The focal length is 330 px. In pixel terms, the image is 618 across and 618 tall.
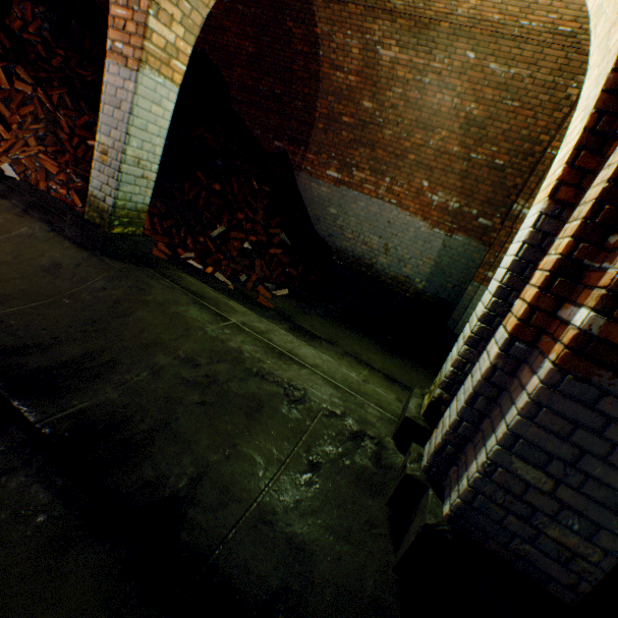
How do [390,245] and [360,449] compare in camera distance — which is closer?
[360,449]

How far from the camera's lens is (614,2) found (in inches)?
74.4

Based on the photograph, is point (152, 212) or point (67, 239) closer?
point (67, 239)

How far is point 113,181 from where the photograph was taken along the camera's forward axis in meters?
3.41

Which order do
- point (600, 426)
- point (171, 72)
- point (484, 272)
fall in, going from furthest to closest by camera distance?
point (484, 272)
point (171, 72)
point (600, 426)

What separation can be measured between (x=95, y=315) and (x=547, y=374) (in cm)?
326

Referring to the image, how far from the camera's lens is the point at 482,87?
531cm

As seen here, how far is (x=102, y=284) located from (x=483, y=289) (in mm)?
5887

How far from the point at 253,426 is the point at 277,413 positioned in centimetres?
20

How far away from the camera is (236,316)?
341 centimetres

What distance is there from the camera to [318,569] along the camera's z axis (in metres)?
1.70

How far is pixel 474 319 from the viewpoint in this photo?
7.55 ft

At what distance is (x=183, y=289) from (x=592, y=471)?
11.4ft

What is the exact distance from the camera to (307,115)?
7360 mm

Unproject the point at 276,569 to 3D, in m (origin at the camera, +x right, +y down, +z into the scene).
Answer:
(-0.16, 1.32, 1.64)

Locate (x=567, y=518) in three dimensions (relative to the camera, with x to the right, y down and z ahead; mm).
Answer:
(1212, 984, 1509)

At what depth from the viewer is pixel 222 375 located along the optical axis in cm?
261

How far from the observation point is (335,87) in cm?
671

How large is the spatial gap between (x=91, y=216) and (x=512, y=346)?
4167 millimetres

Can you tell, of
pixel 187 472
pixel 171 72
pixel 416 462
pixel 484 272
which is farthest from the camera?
pixel 484 272

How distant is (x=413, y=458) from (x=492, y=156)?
19.5ft

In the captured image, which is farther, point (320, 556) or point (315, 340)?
point (315, 340)

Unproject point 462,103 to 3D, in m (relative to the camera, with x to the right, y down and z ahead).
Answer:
(2.67, -3.57, 5.65)
